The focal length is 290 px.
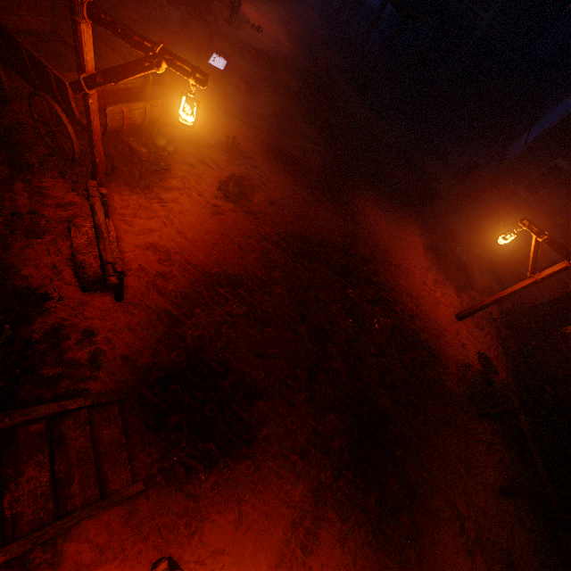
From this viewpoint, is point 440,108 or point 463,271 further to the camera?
point 440,108

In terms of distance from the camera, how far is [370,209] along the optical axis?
31.9 ft

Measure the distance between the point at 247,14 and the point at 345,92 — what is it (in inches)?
250

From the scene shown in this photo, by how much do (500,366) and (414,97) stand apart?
51.1 feet

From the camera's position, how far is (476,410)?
6.91 metres

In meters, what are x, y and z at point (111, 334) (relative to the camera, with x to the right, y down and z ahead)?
(-2.68, 0.75, 4.38)

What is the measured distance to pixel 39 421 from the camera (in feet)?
10.5

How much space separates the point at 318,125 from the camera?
11445mm

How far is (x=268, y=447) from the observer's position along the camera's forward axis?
453 centimetres

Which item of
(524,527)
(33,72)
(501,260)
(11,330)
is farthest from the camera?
(501,260)

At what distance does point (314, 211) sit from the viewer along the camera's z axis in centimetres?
830

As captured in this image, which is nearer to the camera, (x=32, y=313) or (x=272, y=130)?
(x=32, y=313)

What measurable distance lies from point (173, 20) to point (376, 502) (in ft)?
48.3

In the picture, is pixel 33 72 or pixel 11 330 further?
pixel 33 72

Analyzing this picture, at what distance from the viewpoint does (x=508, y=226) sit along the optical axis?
38.7ft

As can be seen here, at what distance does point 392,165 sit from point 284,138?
545 centimetres

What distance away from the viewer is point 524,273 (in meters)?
10.4

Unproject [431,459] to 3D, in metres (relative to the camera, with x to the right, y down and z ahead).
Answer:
(2.90, 3.47, 5.68)

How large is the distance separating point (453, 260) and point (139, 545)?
36.9ft

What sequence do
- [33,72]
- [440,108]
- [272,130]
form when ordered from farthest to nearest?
1. [440,108]
2. [272,130]
3. [33,72]

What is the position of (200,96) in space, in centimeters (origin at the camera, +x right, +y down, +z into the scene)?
(-264, -586, 886)

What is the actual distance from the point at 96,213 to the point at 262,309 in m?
3.24

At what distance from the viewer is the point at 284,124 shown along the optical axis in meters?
10.2
